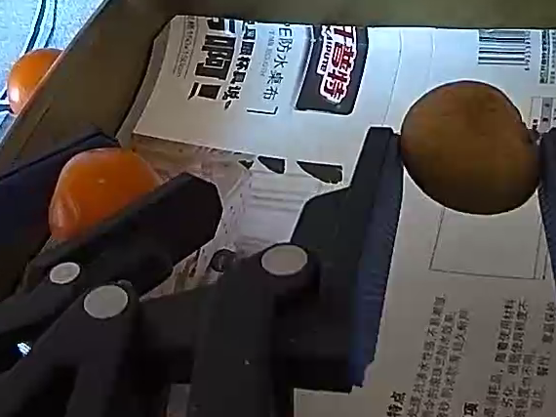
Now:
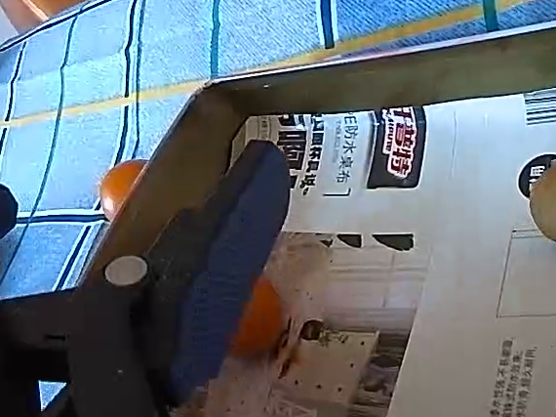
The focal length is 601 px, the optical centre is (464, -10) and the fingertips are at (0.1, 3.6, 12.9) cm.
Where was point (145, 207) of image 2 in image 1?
[54, 102]
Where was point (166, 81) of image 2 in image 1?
out of view
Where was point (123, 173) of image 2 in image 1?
[35, 61]
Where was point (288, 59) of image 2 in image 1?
out of view
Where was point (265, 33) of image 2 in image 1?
out of view
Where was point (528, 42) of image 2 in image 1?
out of view
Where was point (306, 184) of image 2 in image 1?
[229, 96]
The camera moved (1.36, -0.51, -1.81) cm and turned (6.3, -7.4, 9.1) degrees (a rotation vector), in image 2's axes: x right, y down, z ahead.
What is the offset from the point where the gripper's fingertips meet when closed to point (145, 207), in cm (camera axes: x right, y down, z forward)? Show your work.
Same point in image 1: (54, 102)
Lens distortion: too large to triangulate
Estimated depth: about 20.8 cm
Right of the camera: about -13.0 cm
Down from the camera: about 8.8 cm
From the fingertips = (right, down, depth) - fingertips = (-13.0, 8.8, 20.8) - (0.1, 3.6, 12.9) = (-13.1, 5.2, 7.9) cm
Is that point where the fingertips would close? no
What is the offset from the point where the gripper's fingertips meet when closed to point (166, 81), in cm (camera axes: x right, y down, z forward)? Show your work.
Same point in image 1: out of view, so can't triangulate
Estimated depth: about 31.6 cm
Right of the camera: about -17.3 cm
Down from the camera: about 5.3 cm
From the fingertips = (right, down, depth) - fingertips = (-17.3, 5.3, 31.6) - (0.1, 3.6, 12.9) = (-17.4, 1.7, 18.7) cm
Is that point where the fingertips would close? no
